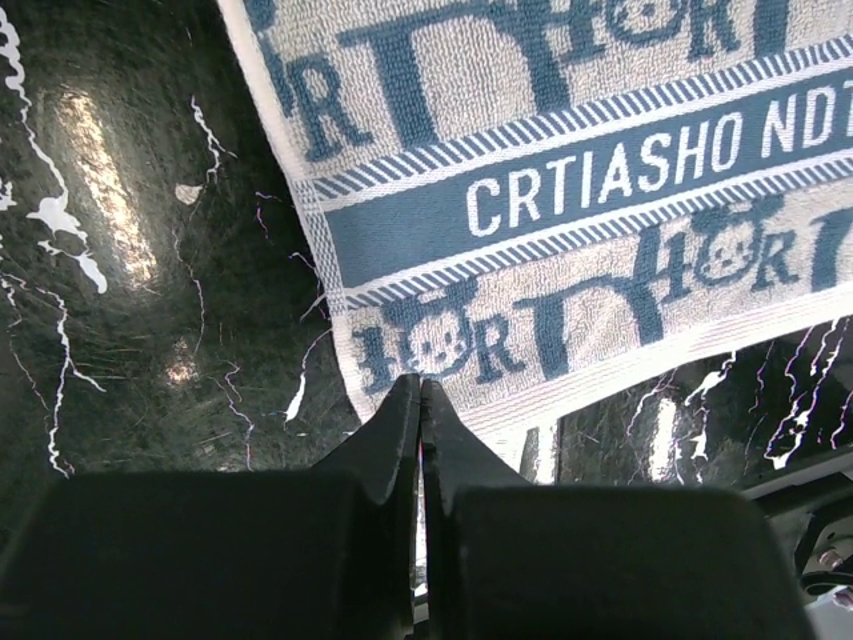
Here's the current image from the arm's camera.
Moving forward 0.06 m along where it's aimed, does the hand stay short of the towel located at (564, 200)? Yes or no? No
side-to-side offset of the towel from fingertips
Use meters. 0.042 m right
